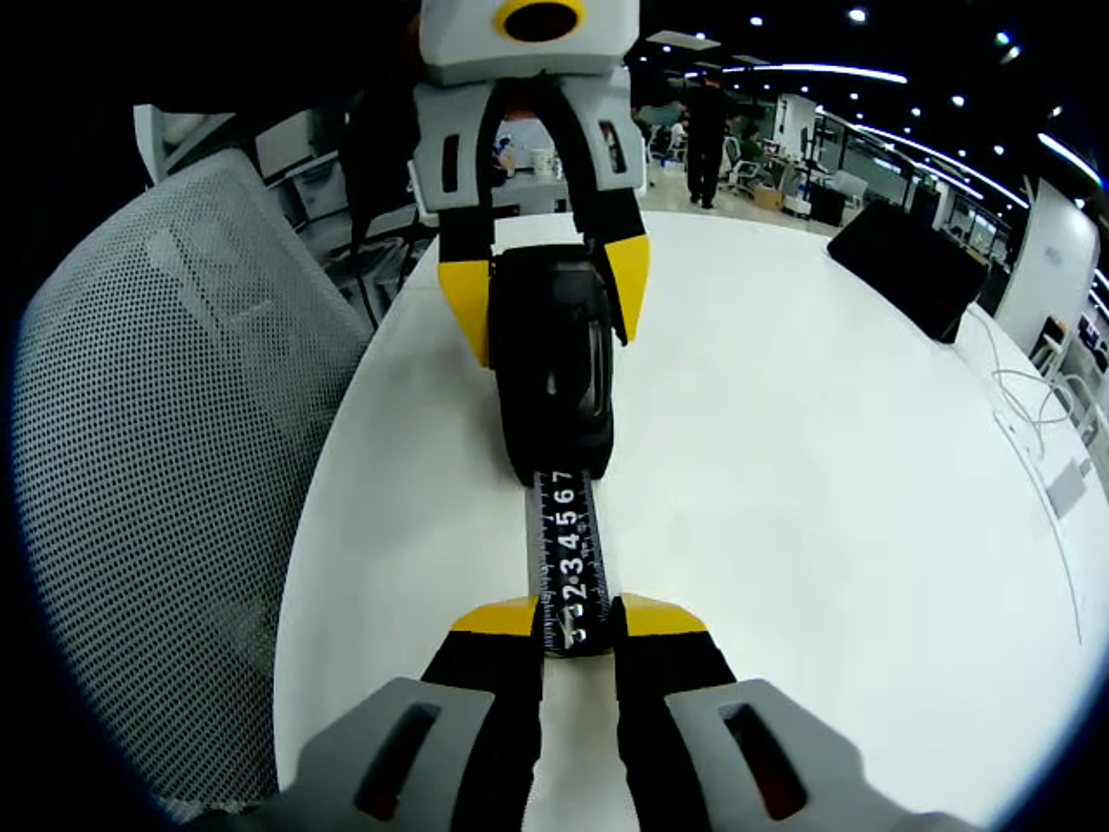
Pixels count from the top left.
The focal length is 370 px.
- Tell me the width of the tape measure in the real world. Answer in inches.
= 0.9
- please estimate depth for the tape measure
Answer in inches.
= 4.9
